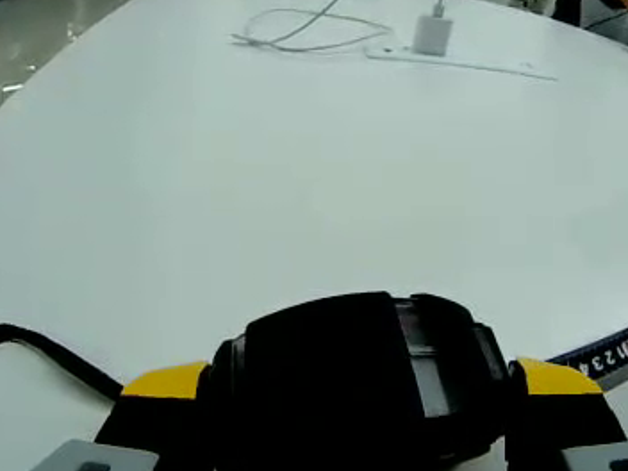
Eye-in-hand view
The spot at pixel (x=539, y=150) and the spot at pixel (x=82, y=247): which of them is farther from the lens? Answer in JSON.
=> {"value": "spot at pixel (x=539, y=150)"}
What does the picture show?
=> A dark object sits between yellow-and-black gripper fingers over a white table, with a white cable and plug-like block at the far side.
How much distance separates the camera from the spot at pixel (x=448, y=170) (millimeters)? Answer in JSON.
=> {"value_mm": 261}
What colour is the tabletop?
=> White
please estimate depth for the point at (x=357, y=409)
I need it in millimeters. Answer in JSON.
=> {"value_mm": 67}
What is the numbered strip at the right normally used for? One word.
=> Measuring
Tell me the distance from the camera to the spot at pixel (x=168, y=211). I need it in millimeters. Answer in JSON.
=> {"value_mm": 220}
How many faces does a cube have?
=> Six faces
